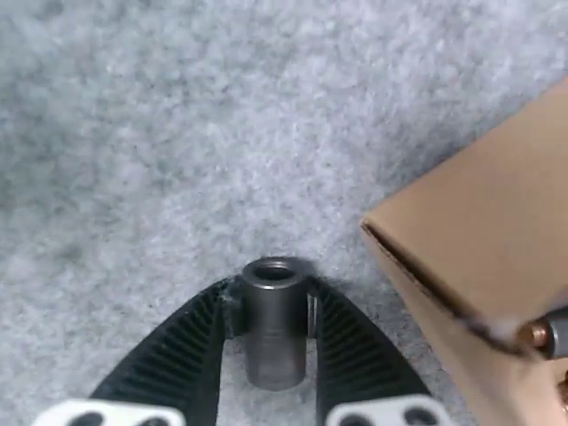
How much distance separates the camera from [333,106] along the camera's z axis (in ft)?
0.351

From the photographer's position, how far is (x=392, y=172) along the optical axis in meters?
0.116

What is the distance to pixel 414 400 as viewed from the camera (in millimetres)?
75

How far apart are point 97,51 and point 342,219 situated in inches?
3.01

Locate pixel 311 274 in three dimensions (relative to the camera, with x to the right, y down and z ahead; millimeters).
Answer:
(6, 19, 122)

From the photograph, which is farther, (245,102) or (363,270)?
(363,270)

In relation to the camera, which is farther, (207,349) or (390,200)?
(390,200)

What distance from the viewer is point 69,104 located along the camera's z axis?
0.316 ft

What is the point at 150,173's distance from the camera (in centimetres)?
10.5

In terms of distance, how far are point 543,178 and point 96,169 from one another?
4.16 inches

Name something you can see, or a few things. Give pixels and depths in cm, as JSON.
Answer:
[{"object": "sleeve", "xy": [275, 342], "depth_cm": 10.8}]

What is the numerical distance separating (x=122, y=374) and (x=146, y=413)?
14 millimetres

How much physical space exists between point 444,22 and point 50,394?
156 millimetres

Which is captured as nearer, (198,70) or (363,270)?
(198,70)

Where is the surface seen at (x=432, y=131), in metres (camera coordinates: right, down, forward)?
(0.040, -0.023, 0.114)

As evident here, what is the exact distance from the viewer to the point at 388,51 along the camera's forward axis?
0.105 m

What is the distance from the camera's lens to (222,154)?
106mm

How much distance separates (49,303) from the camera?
0.369 ft
